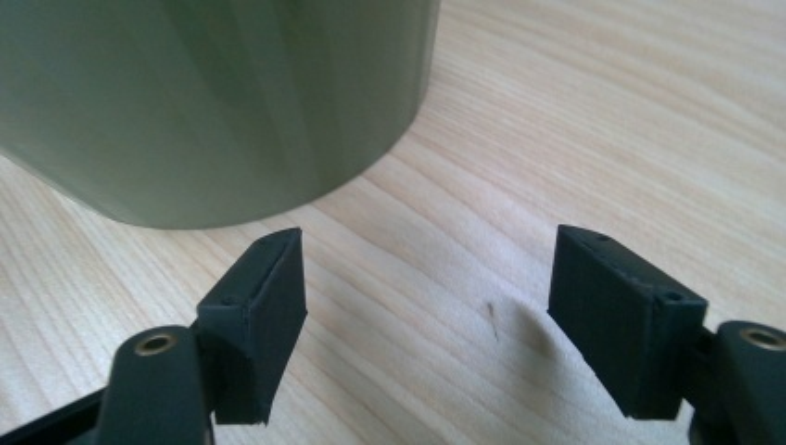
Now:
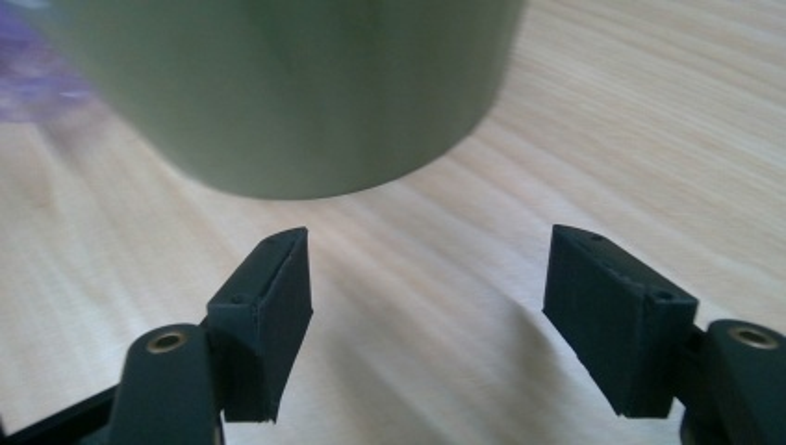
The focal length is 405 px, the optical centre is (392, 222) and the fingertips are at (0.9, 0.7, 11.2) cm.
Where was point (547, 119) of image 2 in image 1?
[466, 134]
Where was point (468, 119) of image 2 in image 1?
[390, 135]
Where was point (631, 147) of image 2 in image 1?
[552, 163]
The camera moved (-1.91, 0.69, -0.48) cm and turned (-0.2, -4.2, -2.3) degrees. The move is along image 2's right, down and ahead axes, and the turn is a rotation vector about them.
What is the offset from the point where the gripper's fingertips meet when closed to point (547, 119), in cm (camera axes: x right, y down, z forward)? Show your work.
Match in image 1: (466, 134)
Lens distortion: small
Corrected for the turn = (466, 134) rotated by (0.2, 4.2, 2.3) degrees = (501, 135)
Shift in x = 501 − 547 = -46 px
Pixels from centre = 501 − 392 = 109 px
Depth = (focal length × move right − pixels from centre × move ahead) ÷ shift = (405 × (-1.91) − 109 × (-0.48)) ÷ (-46) = (-773.55 − (-52.32)) ÷ (-46) = -721.23 ÷ (-46) = 15.7 cm
Right of the camera = (x − centre x) × depth ÷ focal length = (547 − 392) × 15.7 ÷ 405 = 6.0 cm
Down from the camera = (y − centre y) × depth ÷ focal length = (119 − 222) × 15.7 ÷ 405 = -4.0 cm
Offset = (right, down, depth) − fingertips = (6.0, -4.0, 15.7) − (0.9, 0.7, 11.2) = (5.1, -4.7, 4.5) cm
Between the fingers? no
